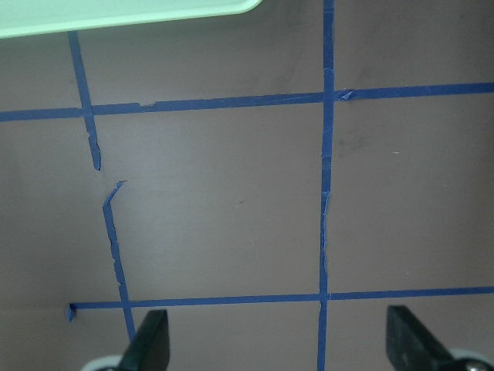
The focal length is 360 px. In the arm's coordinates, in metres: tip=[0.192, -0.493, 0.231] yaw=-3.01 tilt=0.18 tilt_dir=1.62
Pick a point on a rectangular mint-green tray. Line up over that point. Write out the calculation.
Rectangular mint-green tray: pixel (23, 17)
Where the gripper would land: (263, 179)
Gap right in the image ≈ -0.222 m
Gap up in the image ≈ 0.167 m
Image right, in the arm's axes = (cos(yaw), sin(yaw)) = (cos(-3.01), sin(-3.01)) = (-0.991, -0.131)
Image up, in the arm's axes = (-sin(yaw), cos(yaw)) = (0.131, -0.991)
Move = gap right × image right + gap up × image up = -0.222 × (-0.991, -0.131) + 0.167 × (0.131, -0.991) = (0.242, -0.136) m
Target = tip + move = (0.192, -0.493) + (0.242, -0.136) = (0.434, -0.629) m
Length of the move = √(0.242² + (-0.136)²) = 0.278 m
Lined up already (within 0.02 m)? 0.278 ≥ 0.02, so no
